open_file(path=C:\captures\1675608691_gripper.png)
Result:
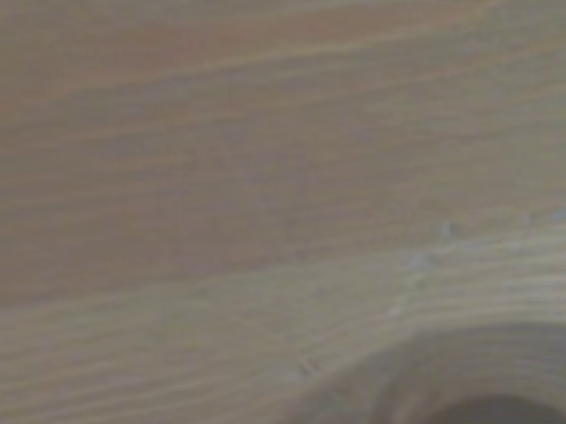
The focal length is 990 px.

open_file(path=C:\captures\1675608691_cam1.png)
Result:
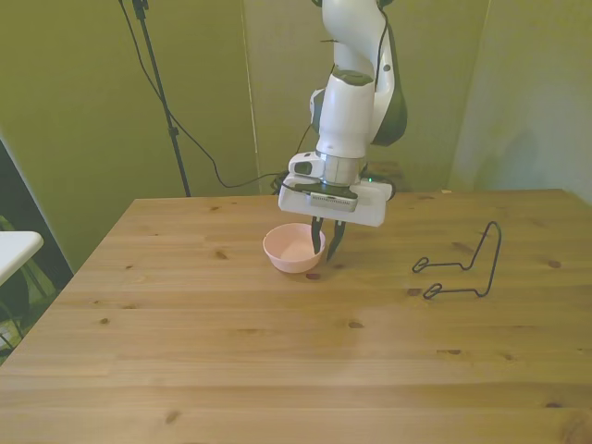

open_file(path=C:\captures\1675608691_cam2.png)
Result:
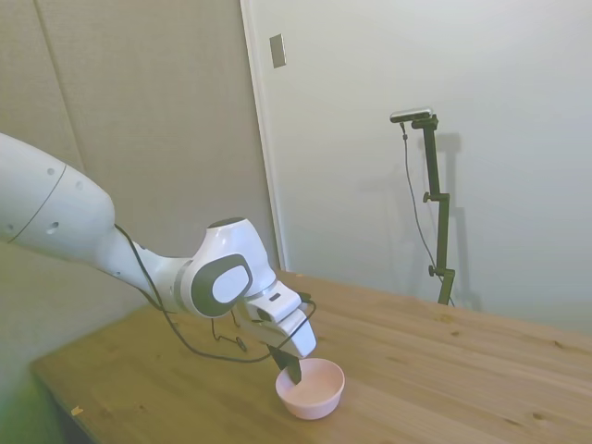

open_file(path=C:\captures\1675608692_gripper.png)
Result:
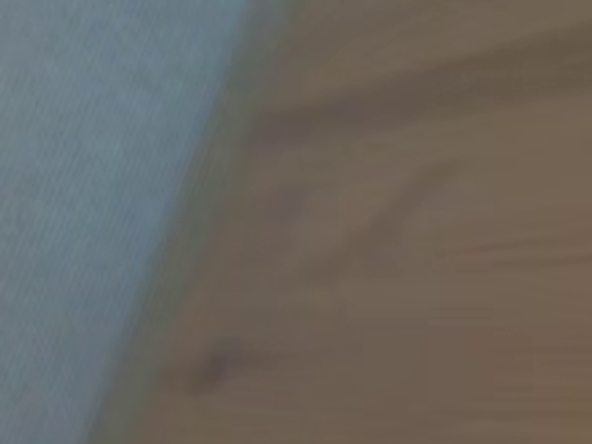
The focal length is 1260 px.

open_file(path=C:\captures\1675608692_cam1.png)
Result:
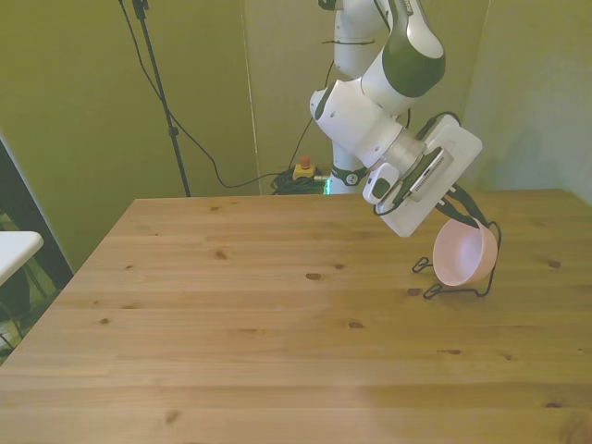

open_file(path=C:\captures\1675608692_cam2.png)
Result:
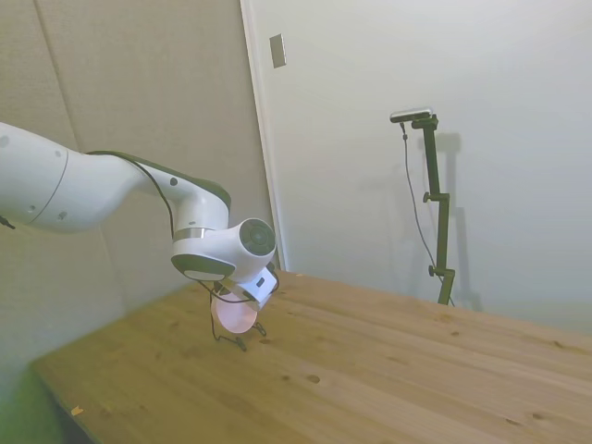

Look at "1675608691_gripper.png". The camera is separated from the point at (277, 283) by 19 centimetres.
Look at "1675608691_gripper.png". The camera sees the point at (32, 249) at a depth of 18 centimetres.
